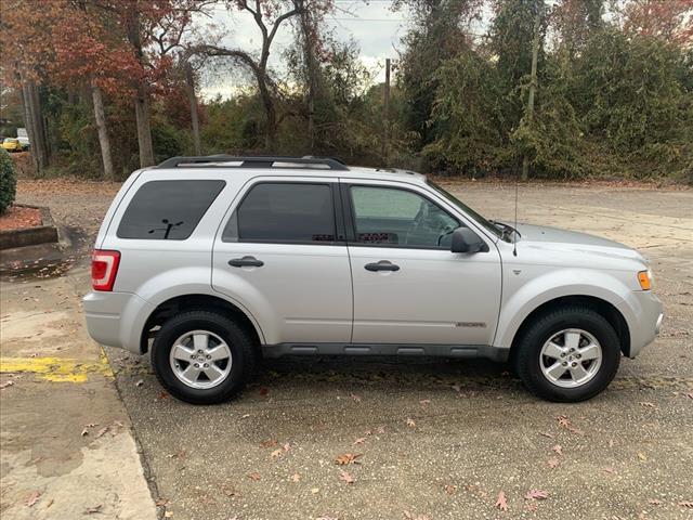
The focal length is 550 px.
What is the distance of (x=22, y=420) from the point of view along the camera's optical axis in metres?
3.88

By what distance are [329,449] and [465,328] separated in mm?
1281

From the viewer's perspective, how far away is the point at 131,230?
13.2 ft

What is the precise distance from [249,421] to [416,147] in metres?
23.7

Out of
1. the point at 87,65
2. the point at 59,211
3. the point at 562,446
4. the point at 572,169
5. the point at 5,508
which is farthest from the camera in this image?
the point at 572,169

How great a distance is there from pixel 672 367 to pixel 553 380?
4.68ft

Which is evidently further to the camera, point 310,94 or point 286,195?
point 310,94

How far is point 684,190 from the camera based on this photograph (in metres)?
20.5

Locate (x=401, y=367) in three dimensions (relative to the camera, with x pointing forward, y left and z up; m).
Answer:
(4.78, -0.47, -0.93)

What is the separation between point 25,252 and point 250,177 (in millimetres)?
6262

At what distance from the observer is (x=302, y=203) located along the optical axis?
407 centimetres

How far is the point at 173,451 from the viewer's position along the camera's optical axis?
3.50 m

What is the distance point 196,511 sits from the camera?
9.60 ft

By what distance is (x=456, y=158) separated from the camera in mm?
24438

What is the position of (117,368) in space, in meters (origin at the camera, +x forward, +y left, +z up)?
(4.77, 1.97, -0.94)

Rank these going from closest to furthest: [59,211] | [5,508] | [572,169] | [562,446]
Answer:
[5,508], [562,446], [59,211], [572,169]

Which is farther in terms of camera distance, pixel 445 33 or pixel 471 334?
pixel 445 33

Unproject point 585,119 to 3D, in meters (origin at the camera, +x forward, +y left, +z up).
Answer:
(23.97, -10.35, 6.08)

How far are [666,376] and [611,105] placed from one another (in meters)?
22.7

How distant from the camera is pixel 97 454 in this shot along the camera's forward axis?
3473mm

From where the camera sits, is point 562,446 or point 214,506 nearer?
point 214,506

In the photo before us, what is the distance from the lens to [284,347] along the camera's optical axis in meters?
4.07

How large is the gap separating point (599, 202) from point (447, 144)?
9.14 metres
